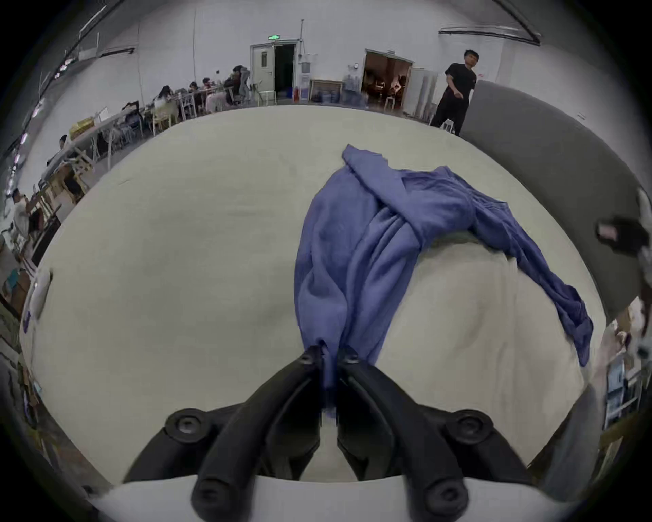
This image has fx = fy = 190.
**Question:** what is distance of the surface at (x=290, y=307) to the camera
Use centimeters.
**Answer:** 14.7 centimeters.

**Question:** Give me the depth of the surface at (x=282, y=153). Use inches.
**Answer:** 14.3 inches.

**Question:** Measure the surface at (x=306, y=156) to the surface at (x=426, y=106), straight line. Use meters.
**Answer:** 6.825 meters.

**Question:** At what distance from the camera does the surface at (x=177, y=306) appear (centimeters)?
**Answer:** 14.6 centimeters.

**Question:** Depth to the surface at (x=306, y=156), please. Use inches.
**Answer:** 13.9 inches.

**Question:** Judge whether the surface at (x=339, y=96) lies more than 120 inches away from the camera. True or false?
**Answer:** True.

